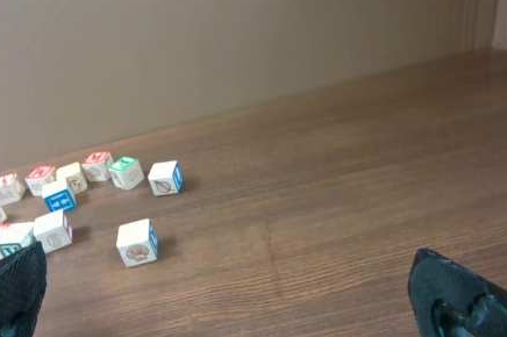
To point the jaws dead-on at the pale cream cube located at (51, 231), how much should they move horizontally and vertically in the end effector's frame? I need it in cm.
The in-plane displacement from the gripper axis to the pale cream cube located at (51, 231) amounts to 18.7 cm to the left and 19.2 cm down.
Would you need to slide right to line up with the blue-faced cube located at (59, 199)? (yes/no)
No
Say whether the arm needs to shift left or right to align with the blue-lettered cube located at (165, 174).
left
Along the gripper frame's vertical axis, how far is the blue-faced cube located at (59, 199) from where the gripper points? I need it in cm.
The up/down offset of the blue-faced cube located at (59, 199) from the tool axis, in the end effector's frame, is 20.1 cm down.
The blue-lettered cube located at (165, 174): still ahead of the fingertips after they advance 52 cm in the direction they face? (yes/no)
No
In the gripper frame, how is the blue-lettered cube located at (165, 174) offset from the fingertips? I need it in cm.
Shift 7.5 cm to the left, 16.3 cm down and 30.9 cm forward.
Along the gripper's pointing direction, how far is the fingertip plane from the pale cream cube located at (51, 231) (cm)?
24.0 cm in the pointing direction.
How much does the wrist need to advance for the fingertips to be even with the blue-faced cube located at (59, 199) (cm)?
Estimated 31.2 cm.
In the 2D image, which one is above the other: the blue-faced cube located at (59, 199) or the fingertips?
In the 2D image, the blue-faced cube located at (59, 199) is above the fingertips.
